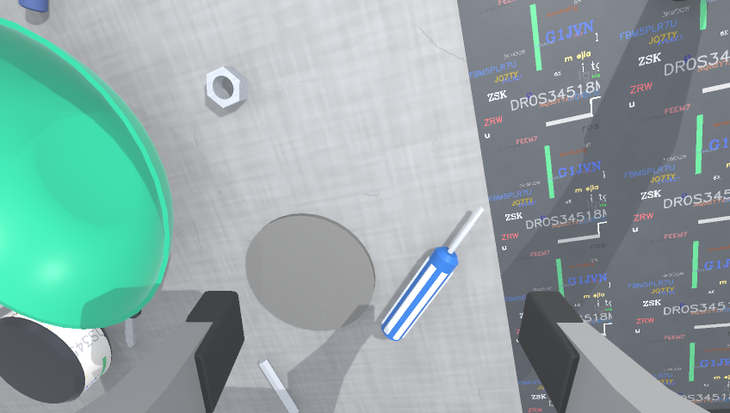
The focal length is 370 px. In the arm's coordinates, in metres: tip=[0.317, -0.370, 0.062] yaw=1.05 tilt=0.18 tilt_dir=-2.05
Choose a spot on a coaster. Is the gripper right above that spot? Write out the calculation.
Coaster: pixel (311, 272)
Going straight down, the gripper lands at: (406, 197)
Offset right in the image ~ -0.060 m
Offset up in the image ~ -0.055 m
Image right, in the arm's axes = (cos(yaw), sin(yaw)) = (cos(1.05), sin(1.05)) = (0.498, 0.867)
Image up, in the arm's axes = (-sin(yaw), cos(yaw)) = (-0.867, 0.498)
Move = offset right * image right + offset up * image up = -0.060 * (0.498, 0.867) + (-0.055) * (-0.867, 0.498) = (0.018, -0.079) m
New position = tip + move = (0.317, -0.370) + (0.018, -0.079) = (0.335, -0.449) m
Distance to move = sqrt(0.018**2 + (-0.079)**2) = 0.081 m
Lined up (within 0.02 m)? 0.081 >= 0.02, so no
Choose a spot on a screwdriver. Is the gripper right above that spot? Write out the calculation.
Screwdriver: pixel (423, 286)
Going straight down, the gripper lands at: (406, 197)
Offset right in the image ~ 0.014 m
Offset up in the image ~ -0.050 m
Image right, in the arm's axes = (cos(yaw), sin(yaw)) = (cos(1.05), sin(1.05)) = (0.498, 0.867)
Image up, in the arm's axes = (-sin(yaw), cos(yaw)) = (-0.867, 0.498)
Move = offset right * image right + offset up * image up = 0.014 * (0.498, 0.867) + (-0.050) * (-0.867, 0.498) = (0.050, -0.013) m
New position = tip + move = (0.317, -0.370) + (0.050, -0.013) = (0.367, -0.383) m
Distance to move = sqrt(0.050**2 + (-0.013)**2) = 0.052 m
Lined up (within 0.02 m)? 0.052 >= 0.02, so no
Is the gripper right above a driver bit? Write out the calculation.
Driver bit: pixel (278, 385)
Going straight down, the gripper lands at: (406, 197)
Offset right in the image ~ -0.092 m
Offset up in the image ~ -0.159 m
Image right, in the arm's axes = (cos(yaw), sin(yaw)) = (cos(1.05), sin(1.05)) = (0.498, 0.867)
Image up, in the arm's axes = (-sin(yaw), cos(yaw)) = (-0.867, 0.498)
Move = offset right * image right + offset up * image up = -0.092 * (0.498, 0.867) + (-0.159) * (-0.867, 0.498) = (0.092, -0.159) m
New position = tip + move = (0.317, -0.370) + (0.092, -0.159) = (0.409, -0.529) m
Distance to move = sqrt(0.092**2 + (-0.159)**2) = 0.184 m
Lined up (within 0.02 m)? 0.184 >= 0.02, so no
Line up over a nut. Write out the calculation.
Nut: pixel (218, 89)
Going straight down, the gripper lands at: (406, 197)
Offset right in the image ~ -0.108 m
Offset up in the image ~ 0.060 m
Image right, in the arm's axes = (cos(yaw), sin(yaw)) = (cos(1.05), sin(1.05)) = (0.498, 0.867)
Image up, in the arm's axes = (-sin(yaw), cos(yaw)) = (-0.867, 0.498)
Move = offset right * image right + offset up * image up = -0.108 * (0.498, 0.867) + 0.060 * (-0.867, 0.498) = (-0.106, -0.064) m
New position = tip + move = (0.317, -0.370) + (-0.106, -0.064) = (0.211, -0.434) m
Distance to move = sqrt((-0.106)**2 + (-0.064)**2) = 0.124 m
Lined up to begin with (within 0.02 m)? 0.124 >= 0.02, so no
